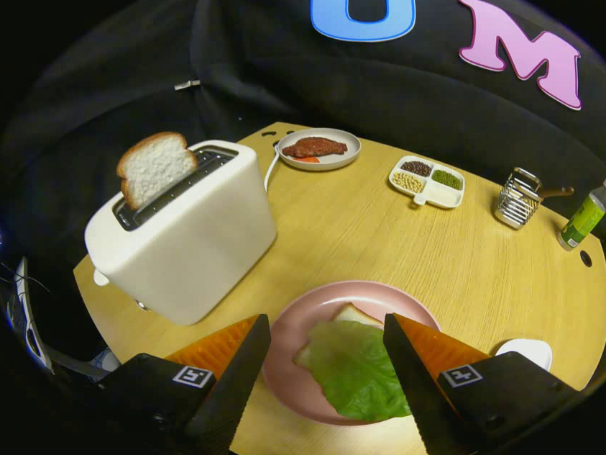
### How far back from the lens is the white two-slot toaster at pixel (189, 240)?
7.9 in

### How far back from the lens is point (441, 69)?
14.1 in

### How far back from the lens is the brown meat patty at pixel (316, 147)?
20.7 in

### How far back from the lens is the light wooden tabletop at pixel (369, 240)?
13.3 in

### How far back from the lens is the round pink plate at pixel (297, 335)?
9.2 in

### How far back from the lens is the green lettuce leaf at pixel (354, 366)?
7.3 in

